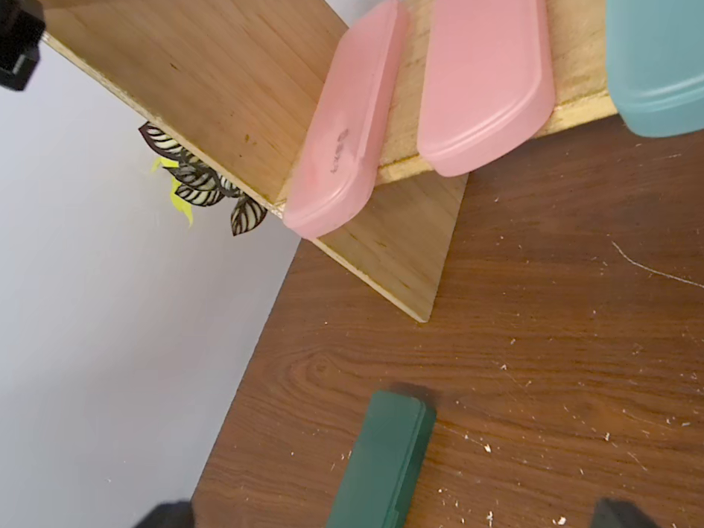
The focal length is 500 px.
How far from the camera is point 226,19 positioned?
1.388 ft

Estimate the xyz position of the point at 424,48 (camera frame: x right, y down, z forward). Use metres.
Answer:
(0.056, -0.151, 0.366)

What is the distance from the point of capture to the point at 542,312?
445mm

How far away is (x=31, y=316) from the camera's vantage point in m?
0.669

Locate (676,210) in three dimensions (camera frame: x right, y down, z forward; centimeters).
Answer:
(26.7, -4.1, 39.7)

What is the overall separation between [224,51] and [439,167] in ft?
0.810

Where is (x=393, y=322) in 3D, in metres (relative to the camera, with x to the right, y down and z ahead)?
(0.052, 0.064, 0.591)

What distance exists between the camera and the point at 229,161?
0.417m

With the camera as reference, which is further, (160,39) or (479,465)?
(479,465)

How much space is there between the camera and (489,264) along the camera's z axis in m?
0.523

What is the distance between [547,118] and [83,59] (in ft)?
1.024

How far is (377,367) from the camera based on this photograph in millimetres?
571

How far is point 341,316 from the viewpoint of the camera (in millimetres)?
673

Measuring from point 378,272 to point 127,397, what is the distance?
1.475ft

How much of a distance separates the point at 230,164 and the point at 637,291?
343mm

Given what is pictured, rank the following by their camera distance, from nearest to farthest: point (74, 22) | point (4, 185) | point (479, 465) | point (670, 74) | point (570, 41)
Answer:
point (670, 74), point (570, 41), point (74, 22), point (479, 465), point (4, 185)

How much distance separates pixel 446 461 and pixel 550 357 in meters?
0.126

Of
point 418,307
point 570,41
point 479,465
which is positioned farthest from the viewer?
point 418,307

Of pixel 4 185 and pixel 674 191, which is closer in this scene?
pixel 674 191

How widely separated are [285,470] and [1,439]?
365mm

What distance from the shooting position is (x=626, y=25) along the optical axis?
7.86 inches

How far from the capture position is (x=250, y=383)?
76.2 centimetres

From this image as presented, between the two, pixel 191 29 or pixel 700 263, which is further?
pixel 191 29
